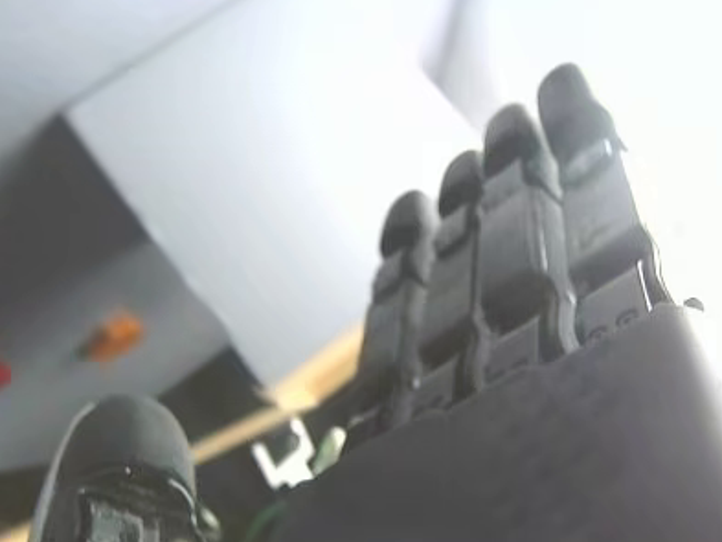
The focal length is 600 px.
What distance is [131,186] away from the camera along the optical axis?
27.6cm

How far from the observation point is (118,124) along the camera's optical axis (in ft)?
0.927

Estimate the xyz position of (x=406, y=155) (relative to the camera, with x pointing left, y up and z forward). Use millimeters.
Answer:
(-21, 53, 280)

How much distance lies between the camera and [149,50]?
0.948ft

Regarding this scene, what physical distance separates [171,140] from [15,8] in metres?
0.074

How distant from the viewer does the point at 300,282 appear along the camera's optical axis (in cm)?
26.5

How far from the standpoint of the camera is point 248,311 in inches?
10.33

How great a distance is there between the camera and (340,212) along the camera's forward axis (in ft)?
0.893

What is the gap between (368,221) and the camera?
0.272 metres

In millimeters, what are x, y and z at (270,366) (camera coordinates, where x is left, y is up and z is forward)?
(38, -41, 258)

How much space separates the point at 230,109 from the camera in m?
0.284

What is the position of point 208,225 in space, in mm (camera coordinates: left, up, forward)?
(66, 20, 271)

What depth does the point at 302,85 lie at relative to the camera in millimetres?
287
